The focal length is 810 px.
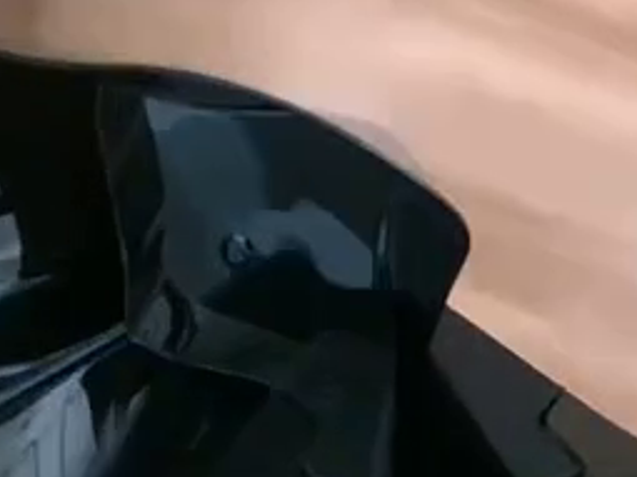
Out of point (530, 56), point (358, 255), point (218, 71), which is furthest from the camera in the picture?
point (218, 71)

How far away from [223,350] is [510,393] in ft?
0.167

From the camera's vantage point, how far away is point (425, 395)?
8.4 centimetres

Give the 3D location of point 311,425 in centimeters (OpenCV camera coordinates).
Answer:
(-0.1, 1.6, 6.9)

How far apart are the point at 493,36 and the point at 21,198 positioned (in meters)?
0.203

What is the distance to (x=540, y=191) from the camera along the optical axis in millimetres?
285

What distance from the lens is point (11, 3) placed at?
32.7 centimetres

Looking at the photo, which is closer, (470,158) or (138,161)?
(138,161)

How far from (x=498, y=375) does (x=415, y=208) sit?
0.030 m

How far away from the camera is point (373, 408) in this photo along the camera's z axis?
0.072 m

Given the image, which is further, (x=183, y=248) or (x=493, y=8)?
(x=493, y=8)

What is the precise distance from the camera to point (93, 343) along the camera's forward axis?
0.402ft

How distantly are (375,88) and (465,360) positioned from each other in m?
0.223

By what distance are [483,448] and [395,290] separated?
38 millimetres

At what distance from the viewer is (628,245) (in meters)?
0.281

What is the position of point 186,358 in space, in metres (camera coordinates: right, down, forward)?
(-0.019, 0.017, 0.117)

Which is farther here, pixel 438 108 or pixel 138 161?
pixel 438 108

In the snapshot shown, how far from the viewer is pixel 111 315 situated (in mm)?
122

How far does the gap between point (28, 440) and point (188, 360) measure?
0.026 metres

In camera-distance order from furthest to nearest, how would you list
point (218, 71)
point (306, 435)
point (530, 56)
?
point (218, 71) > point (530, 56) > point (306, 435)

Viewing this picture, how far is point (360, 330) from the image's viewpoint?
9.2 cm

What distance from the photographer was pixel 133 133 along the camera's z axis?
0.365 feet

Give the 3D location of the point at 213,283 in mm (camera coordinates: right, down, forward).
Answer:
(-15, 6, 113)
